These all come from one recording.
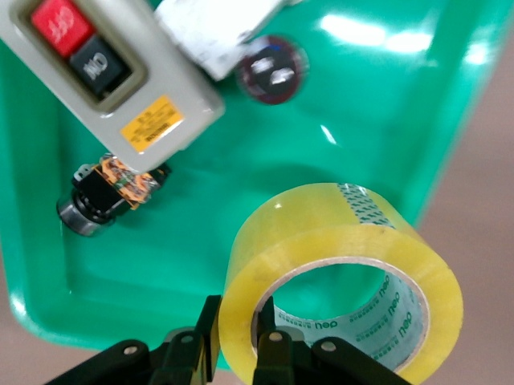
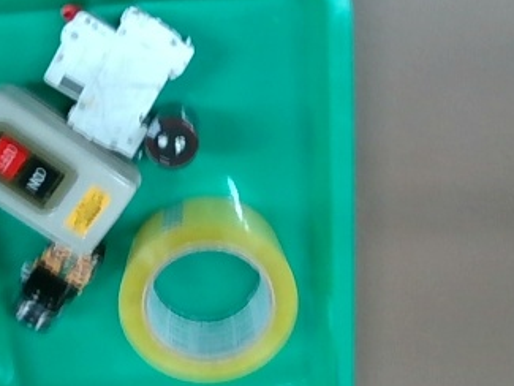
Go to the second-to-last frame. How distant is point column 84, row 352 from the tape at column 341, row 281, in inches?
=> 9.8
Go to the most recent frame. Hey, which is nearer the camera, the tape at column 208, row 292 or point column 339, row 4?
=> point column 339, row 4
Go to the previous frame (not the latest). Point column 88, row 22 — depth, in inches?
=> 5.2
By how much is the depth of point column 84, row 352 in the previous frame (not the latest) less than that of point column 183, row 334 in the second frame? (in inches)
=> 4.7
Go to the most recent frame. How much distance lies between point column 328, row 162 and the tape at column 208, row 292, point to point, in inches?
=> 5.0
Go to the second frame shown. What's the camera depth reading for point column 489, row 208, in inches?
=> 17.1
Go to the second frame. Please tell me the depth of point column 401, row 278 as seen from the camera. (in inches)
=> 17.4
